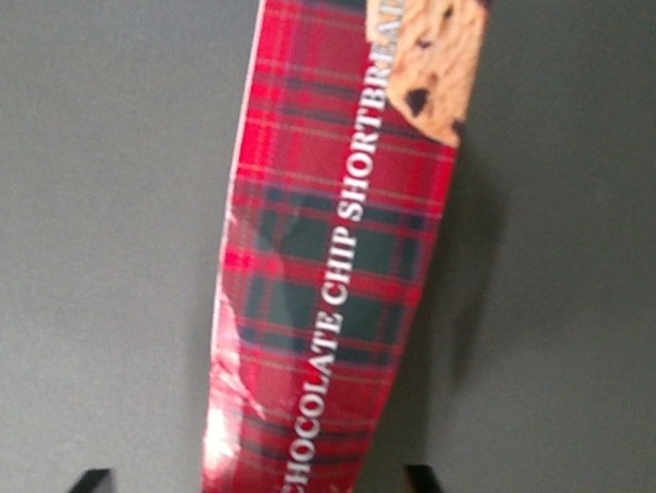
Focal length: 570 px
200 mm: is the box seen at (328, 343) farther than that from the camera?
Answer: no
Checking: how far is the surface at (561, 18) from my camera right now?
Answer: 177 mm
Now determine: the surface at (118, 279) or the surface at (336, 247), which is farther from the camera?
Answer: the surface at (118, 279)
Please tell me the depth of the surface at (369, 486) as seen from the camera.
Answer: 187 mm
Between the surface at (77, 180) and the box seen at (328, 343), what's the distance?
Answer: 118 mm
